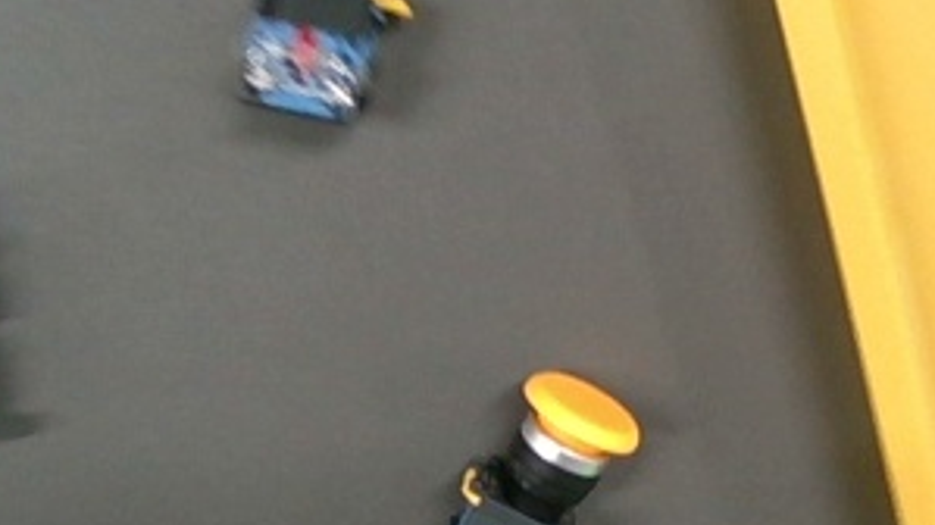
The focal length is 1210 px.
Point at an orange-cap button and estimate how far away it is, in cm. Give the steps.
Pixel: (583, 417)
Edge pixels: (526, 380), (633, 451)
Apparent size = sqrt((633 - 526)**2 + (451 - 380)**2) = 128 px
Real size ~ 3.9 cm
Depth = focal length * real size / apparent size = 1210 * 3.9 / 128 = 36.9 cm
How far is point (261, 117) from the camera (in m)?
0.370
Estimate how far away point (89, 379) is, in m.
0.390
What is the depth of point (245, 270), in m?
0.381
